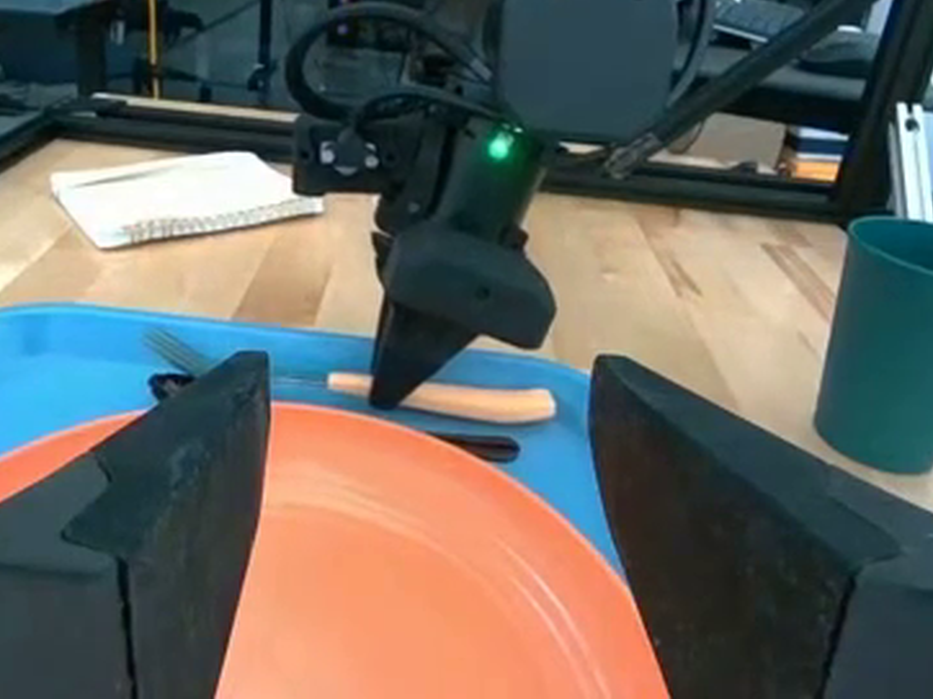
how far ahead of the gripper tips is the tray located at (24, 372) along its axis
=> 0.277 m
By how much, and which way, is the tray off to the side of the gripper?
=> left 0.176 m
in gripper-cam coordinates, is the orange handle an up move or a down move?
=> down
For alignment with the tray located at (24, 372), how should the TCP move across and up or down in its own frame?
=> left 0.176 m, then down 0.150 m
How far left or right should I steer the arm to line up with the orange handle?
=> right 0.065 m
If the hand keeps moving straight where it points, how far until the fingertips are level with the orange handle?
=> 0.259 m
